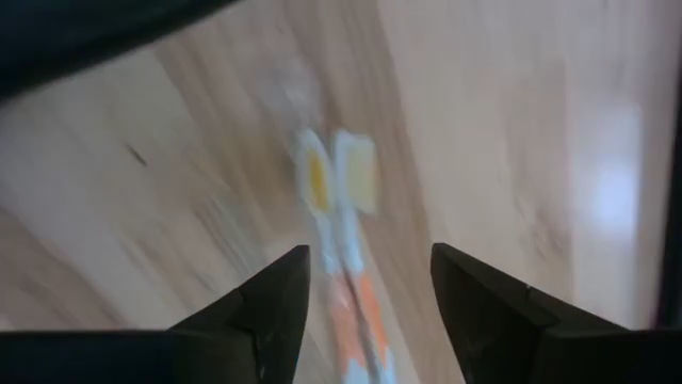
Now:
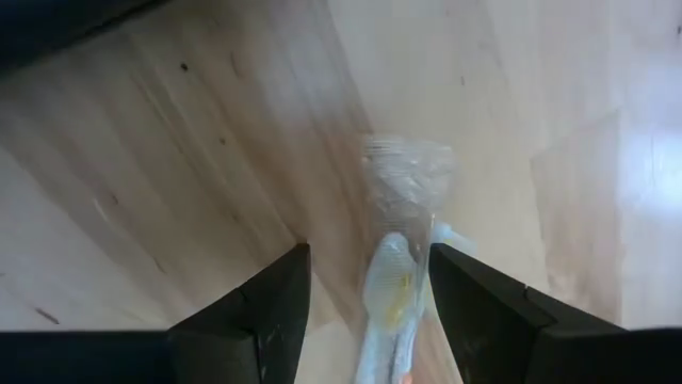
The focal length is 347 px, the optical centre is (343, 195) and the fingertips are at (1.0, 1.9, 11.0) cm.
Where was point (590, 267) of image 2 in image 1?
[547, 198]
